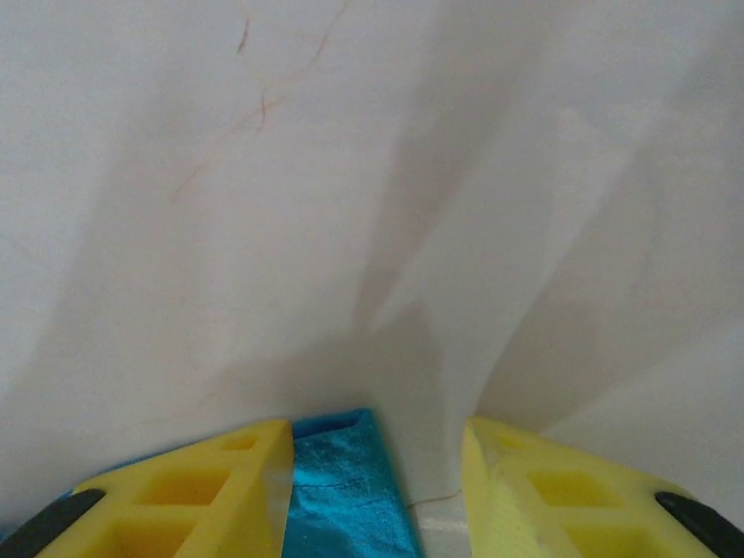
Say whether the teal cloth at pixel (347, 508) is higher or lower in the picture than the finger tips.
Lower.

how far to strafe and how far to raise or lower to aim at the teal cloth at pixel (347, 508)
0.6 cm left / 1.7 cm down.

